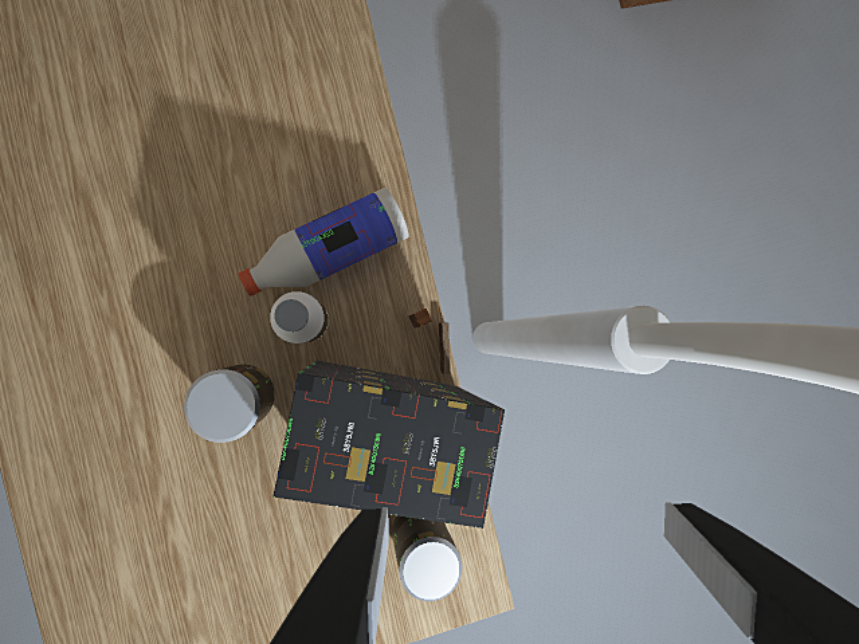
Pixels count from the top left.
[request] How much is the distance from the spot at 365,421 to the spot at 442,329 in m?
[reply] 0.237 m.
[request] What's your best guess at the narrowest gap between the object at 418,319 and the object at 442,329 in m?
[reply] 0.017 m.
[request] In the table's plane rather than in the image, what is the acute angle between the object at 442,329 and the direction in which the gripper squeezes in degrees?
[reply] 89°.
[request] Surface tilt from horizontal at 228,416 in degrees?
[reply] 0°.
